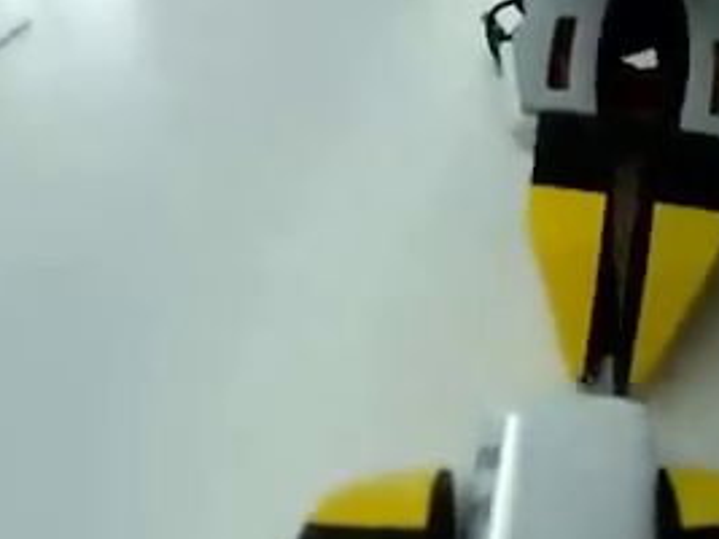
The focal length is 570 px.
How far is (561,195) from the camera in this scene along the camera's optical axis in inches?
5.37

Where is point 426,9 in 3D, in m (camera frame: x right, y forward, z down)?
(0.037, 0.346, -0.170)

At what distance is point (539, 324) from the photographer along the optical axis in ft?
0.531

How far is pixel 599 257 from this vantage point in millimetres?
132

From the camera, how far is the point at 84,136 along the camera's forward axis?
0.273 m

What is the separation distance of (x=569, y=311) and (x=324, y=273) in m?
0.083

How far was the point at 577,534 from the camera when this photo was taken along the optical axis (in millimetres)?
84

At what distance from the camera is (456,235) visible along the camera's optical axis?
0.193 metres

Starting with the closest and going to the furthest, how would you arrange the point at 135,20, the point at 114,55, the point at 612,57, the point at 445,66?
the point at 612,57
the point at 445,66
the point at 114,55
the point at 135,20

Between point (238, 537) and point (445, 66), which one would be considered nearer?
point (238, 537)

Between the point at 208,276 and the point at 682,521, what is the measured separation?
0.525 ft

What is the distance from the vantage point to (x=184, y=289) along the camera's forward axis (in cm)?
18.9

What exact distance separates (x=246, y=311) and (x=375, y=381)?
50mm

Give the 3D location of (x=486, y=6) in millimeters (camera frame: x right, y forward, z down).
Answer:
(77, 344, -175)

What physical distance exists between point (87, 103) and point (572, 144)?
281 mm

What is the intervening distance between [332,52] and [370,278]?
17.7cm

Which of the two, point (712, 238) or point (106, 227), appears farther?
point (106, 227)

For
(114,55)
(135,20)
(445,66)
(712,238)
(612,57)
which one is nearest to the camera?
(712,238)

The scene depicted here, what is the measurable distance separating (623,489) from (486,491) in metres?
0.025

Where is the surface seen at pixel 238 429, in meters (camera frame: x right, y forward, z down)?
(-0.035, 0.151, 0.043)

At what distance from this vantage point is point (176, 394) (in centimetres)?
16.1

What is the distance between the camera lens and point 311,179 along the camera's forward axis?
224 mm
